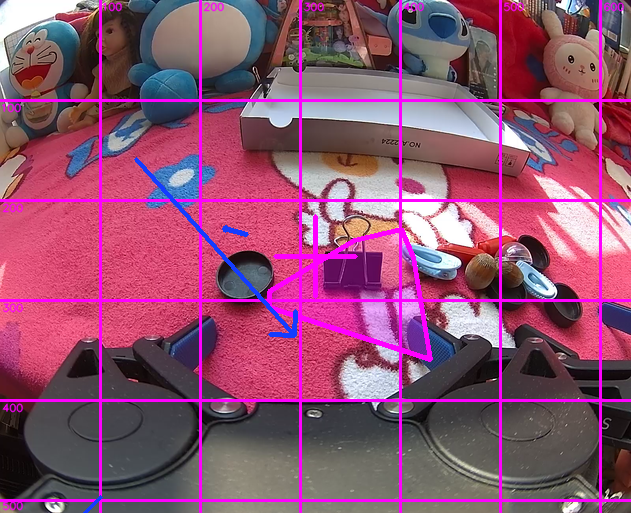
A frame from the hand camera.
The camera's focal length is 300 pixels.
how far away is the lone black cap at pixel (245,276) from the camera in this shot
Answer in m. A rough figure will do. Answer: 0.17
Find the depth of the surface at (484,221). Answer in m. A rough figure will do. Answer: 0.22
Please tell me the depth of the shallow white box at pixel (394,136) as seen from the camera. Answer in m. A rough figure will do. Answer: 0.25
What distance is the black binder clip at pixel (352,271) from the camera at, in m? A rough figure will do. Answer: 0.17
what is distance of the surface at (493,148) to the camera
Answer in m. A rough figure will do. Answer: 0.24
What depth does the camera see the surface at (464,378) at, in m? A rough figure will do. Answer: 0.07
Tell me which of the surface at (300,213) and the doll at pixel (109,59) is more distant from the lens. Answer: doll at pixel (109,59)
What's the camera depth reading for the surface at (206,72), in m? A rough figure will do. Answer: 0.37
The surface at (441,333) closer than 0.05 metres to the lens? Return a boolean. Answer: False
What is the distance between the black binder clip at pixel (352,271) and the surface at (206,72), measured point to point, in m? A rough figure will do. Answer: 0.39
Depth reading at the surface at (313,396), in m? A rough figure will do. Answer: 0.13
